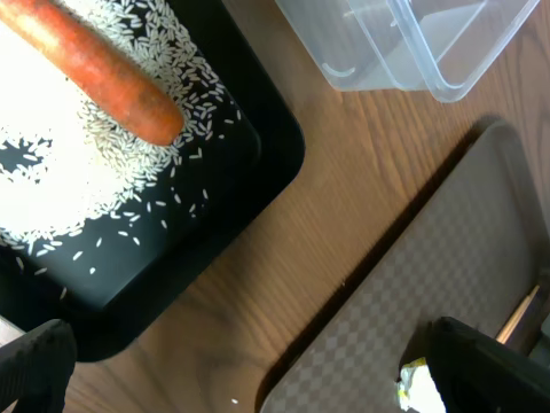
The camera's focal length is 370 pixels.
Q: Suppose the carrot was the goal and the gripper had been traveling to the left as the camera sees it. Has it overshot or stopped short?
A) overshot B) stopped short
A: B) stopped short
Q: If the gripper's shell got scuffed by the carrot, which side, right or left in the camera's view, would the scuff least likely be on?
A) right B) left
A: A) right
